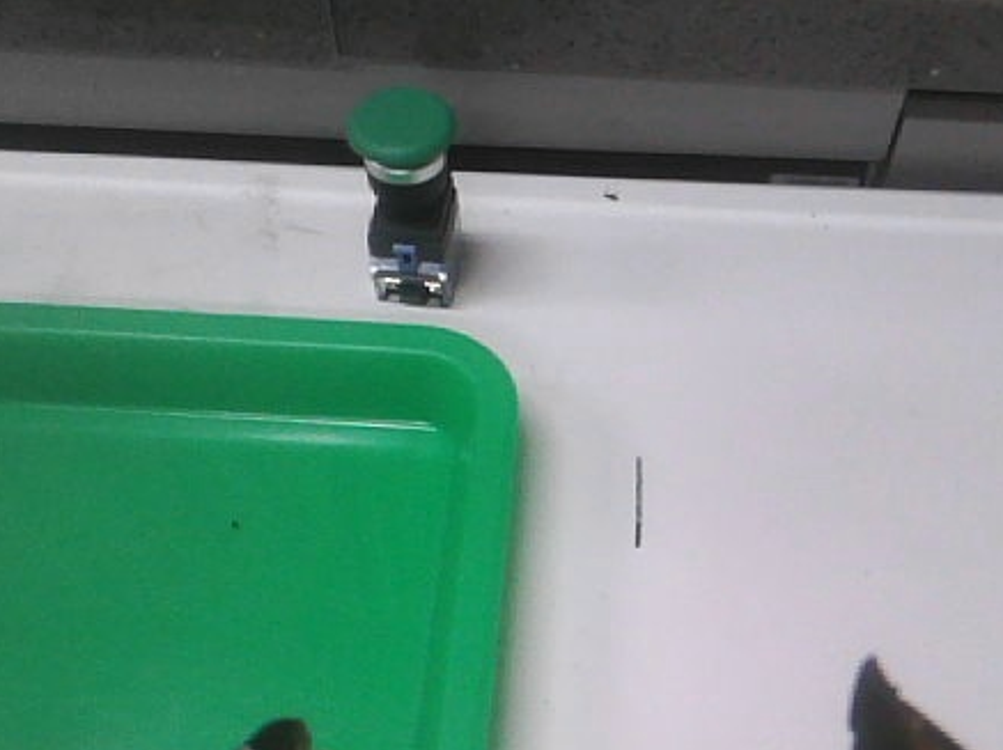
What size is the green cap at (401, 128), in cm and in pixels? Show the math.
Physical size: about 3.6 cm
Edges: (350, 128), (455, 128)
Apparent size = 455 - 350 = 105 px
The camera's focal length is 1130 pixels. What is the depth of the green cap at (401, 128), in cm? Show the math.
Distance = focal length * physical size / apparent size = 1130 * 3.6 / 105 = 38.7 cm
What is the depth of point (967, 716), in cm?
35.1
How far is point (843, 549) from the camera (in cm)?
38.4
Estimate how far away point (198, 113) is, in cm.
47.8
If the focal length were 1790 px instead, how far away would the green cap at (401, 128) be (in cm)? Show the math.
Distance = focal length * physical size / apparent size = 1790 * 3.6 / 105 = 61.4 cm
